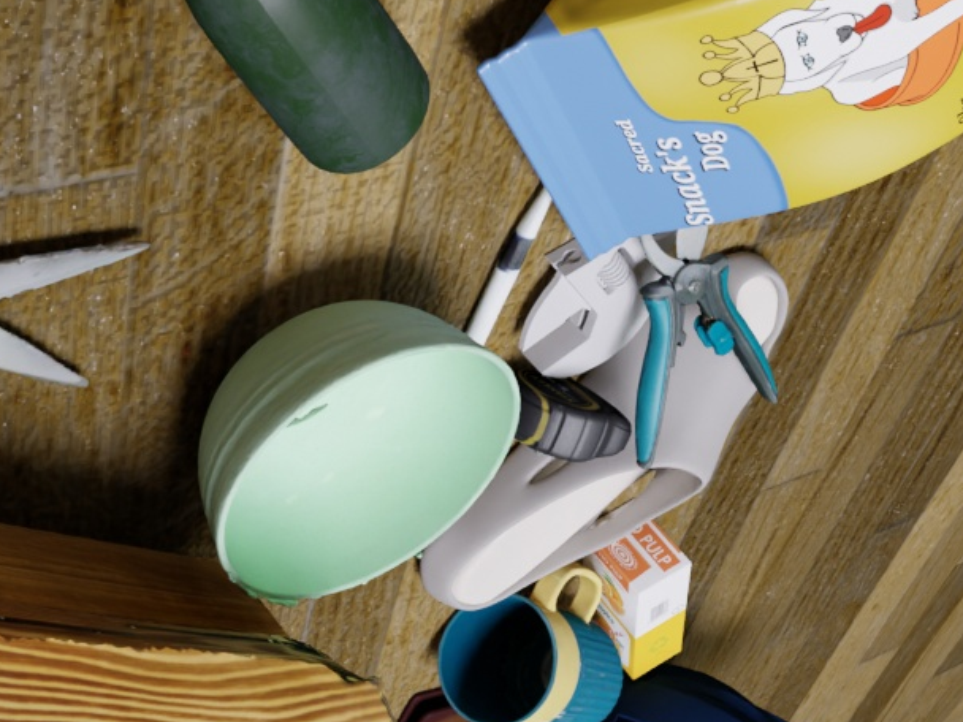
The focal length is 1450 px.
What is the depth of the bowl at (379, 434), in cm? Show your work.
Edges: (199, 438), (515, 438)
Physical size ≈ 14.0 cm
Apparent size = 515 - 199 = 316 px
Depth = focal length · physical size / apparent size = 1450 · 14.0 / 316 = 64.2 cm
